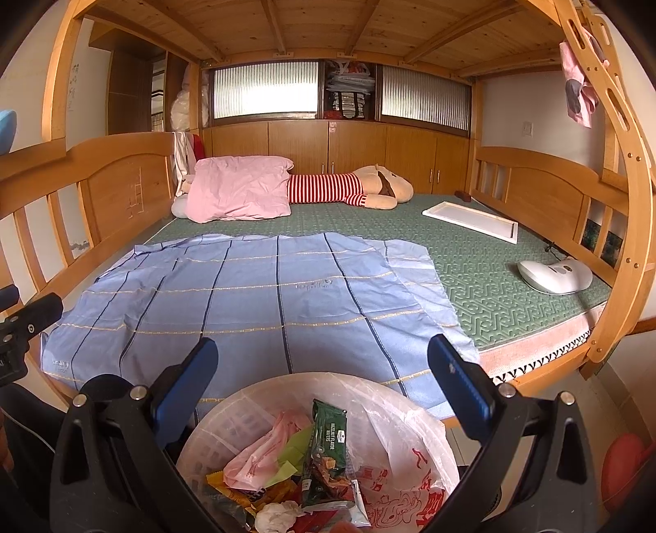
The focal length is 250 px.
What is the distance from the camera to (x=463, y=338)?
16.55 inches

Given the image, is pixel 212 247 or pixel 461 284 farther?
pixel 212 247

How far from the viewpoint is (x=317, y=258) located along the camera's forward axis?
0.735 m

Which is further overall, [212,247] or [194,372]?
[212,247]

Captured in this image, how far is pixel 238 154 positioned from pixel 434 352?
5.560ft

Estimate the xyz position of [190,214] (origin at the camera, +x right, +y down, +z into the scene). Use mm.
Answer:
(-619, -244, 1035)

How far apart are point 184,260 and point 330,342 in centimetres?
53.7

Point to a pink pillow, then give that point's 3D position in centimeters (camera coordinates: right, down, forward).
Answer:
(238, 189), at (-40.0, -36.1, 108.5)

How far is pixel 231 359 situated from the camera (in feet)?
1.286

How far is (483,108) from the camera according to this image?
4.274ft

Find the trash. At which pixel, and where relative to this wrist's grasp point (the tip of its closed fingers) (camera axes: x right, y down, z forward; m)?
[316,463], offset (-0.010, 0.175, 0.081)

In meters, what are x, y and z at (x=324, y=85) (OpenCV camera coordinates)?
(-0.002, -1.212, 1.370)

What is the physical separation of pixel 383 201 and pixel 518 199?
85.4 cm

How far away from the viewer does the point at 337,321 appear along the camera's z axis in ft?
1.613

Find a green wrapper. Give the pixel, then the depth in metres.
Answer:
[328, 431], 0.248 metres

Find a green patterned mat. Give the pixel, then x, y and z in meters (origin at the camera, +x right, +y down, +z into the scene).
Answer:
(492,287), at (0.473, 0.058, 0.598)

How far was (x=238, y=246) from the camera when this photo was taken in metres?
0.800

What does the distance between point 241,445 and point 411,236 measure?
33.99 inches

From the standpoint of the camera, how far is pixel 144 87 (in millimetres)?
1815

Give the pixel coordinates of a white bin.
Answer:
(431,443)

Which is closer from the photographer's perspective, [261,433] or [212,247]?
[261,433]

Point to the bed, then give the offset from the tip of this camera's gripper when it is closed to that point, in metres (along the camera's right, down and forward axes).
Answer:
(513,295), offset (0.523, 0.044, 0.428)

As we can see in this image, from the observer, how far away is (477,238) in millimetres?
937
